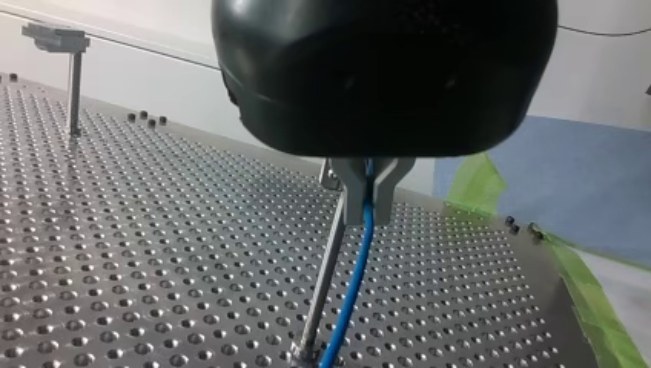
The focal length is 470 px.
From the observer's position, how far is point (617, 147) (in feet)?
3.059

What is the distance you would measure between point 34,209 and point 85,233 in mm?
51

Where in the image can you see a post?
(326, 259)

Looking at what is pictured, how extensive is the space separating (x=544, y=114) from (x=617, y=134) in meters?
0.207

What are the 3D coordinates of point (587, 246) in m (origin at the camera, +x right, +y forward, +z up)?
(0.379, 0.694, -0.071)

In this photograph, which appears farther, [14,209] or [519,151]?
[519,151]

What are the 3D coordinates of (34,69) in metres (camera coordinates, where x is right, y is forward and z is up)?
(-0.755, 1.192, 0.329)

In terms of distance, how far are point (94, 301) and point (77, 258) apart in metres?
0.053

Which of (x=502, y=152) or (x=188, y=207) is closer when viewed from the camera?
(x=188, y=207)

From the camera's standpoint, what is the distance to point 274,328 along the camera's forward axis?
0.289 m

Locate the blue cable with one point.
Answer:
[356,282]

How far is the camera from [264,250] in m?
0.382

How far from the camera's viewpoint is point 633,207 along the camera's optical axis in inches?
30.77

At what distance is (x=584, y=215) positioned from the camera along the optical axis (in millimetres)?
759

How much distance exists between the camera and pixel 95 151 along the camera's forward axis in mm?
499

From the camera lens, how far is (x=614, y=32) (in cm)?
107.3

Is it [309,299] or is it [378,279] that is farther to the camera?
[378,279]

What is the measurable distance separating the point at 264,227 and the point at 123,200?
12.3cm

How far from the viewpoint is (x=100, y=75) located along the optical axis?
116.8cm
